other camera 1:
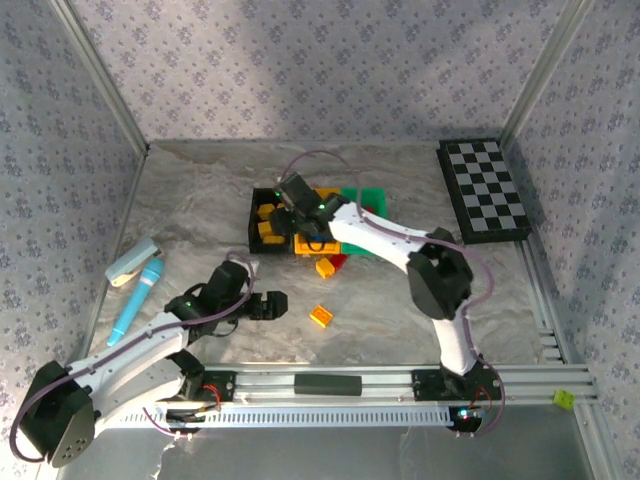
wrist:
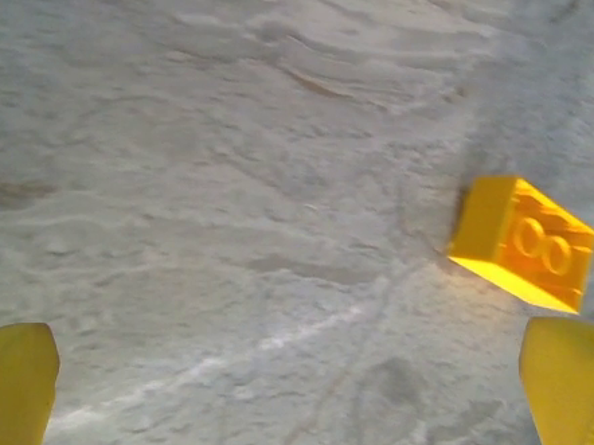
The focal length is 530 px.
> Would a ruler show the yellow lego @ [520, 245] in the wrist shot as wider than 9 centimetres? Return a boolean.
False
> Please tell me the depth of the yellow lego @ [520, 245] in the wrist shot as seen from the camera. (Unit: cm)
17.6 centimetres
